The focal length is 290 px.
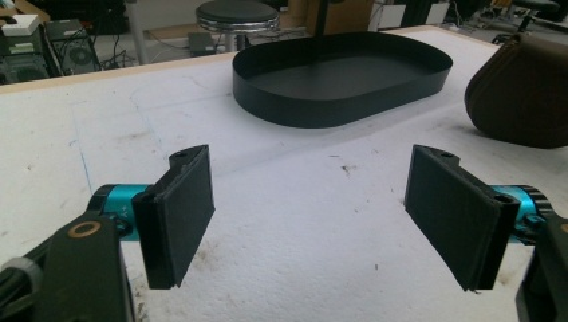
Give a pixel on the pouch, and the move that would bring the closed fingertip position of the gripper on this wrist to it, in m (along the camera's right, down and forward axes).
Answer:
(525,94), offset (0.202, -0.066, 0.139)

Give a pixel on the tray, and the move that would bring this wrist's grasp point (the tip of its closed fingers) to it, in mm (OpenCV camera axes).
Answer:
(342, 81), offset (64, -109, 255)

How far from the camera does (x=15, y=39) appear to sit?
1.165 metres

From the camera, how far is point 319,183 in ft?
0.724

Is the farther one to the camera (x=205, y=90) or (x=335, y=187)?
(x=205, y=90)

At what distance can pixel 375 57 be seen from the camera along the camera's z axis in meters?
0.449

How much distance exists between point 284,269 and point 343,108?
0.165m

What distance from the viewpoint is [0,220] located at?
17.6 centimetres

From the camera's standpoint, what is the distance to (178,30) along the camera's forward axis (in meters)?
2.179

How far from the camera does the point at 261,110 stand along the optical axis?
0.278 meters

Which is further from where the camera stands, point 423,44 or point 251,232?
point 423,44

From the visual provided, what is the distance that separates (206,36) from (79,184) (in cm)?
228.9

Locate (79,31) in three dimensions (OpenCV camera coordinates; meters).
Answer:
(-0.954, -0.604, 1.345)

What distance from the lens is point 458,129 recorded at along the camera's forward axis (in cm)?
29.7

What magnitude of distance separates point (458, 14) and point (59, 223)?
3874 millimetres

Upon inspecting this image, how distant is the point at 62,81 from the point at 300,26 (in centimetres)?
273.2

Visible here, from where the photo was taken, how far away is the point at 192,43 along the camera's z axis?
2139 millimetres

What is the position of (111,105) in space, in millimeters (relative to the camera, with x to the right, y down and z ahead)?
(-171, -55, 287)

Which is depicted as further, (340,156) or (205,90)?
(205,90)
